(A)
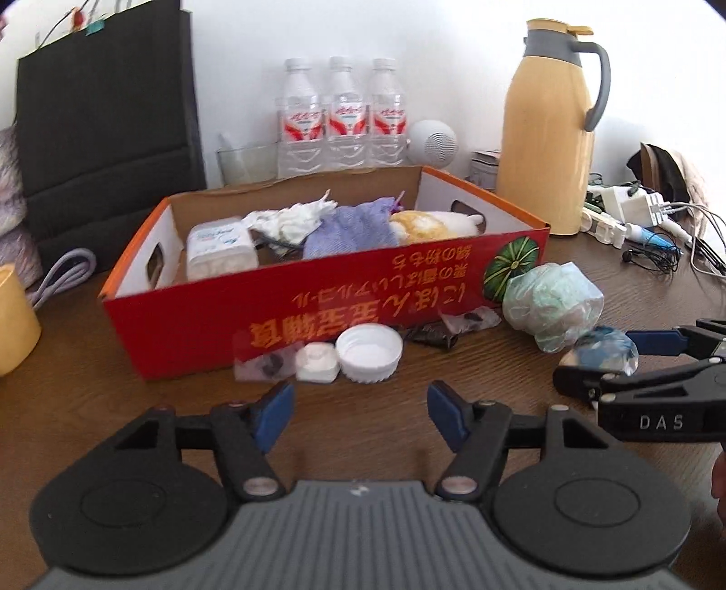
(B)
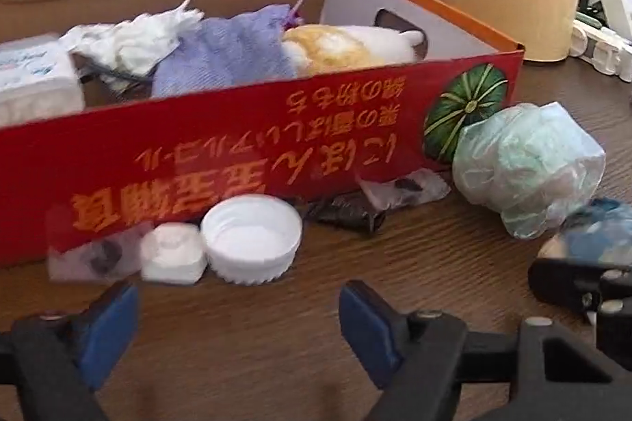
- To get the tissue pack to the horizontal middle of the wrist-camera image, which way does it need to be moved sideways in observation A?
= right
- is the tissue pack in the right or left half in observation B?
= left
